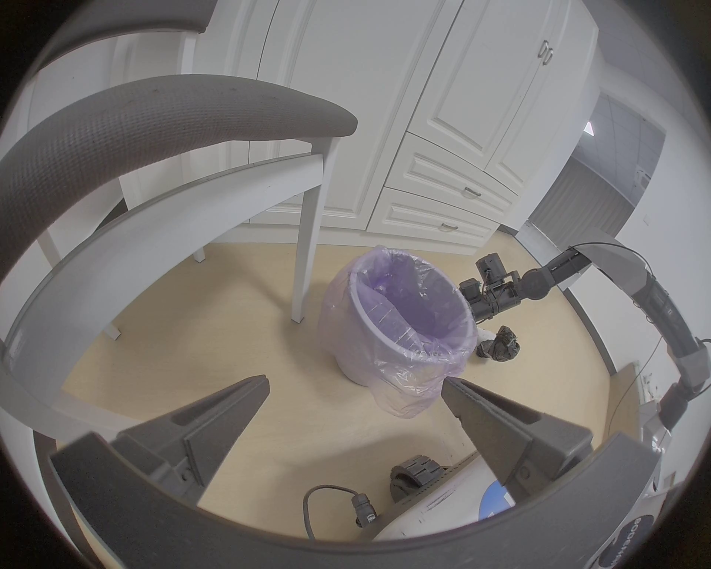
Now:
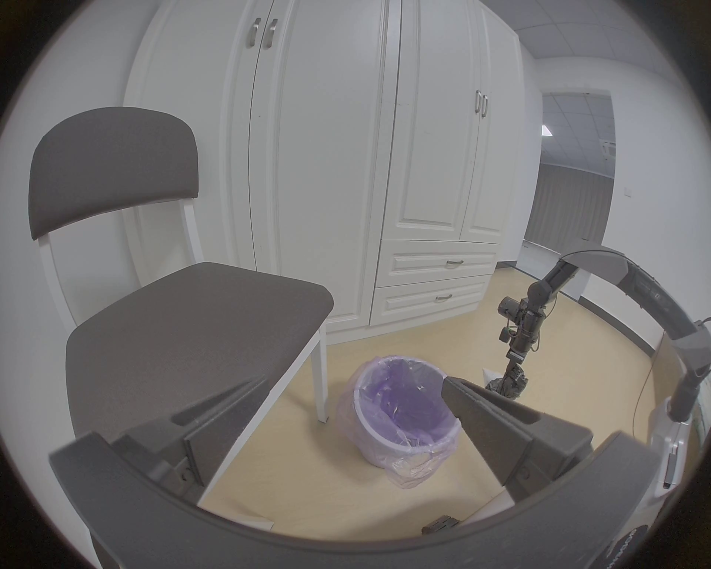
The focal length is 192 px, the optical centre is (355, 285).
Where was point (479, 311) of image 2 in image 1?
[473, 258]
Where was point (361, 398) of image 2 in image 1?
[359, 284]
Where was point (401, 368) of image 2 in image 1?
[405, 267]
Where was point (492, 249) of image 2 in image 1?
[510, 197]
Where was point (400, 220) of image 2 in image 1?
[433, 118]
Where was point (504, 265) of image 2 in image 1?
[505, 230]
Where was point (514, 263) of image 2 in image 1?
[515, 233]
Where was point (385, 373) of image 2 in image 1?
[386, 267]
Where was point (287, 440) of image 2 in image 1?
[251, 337]
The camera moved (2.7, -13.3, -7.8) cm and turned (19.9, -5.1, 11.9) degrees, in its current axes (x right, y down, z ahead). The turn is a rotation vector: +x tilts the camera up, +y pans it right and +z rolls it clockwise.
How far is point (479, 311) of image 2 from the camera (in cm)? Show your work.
Match in image 1: (473, 258)
Lens distortion: too large to triangulate
Depth by eye ≈ 110.3 cm
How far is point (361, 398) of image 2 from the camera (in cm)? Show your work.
Match in image 1: (359, 284)
Lens distortion: too large to triangulate
Depth by eye ≈ 34.7 cm
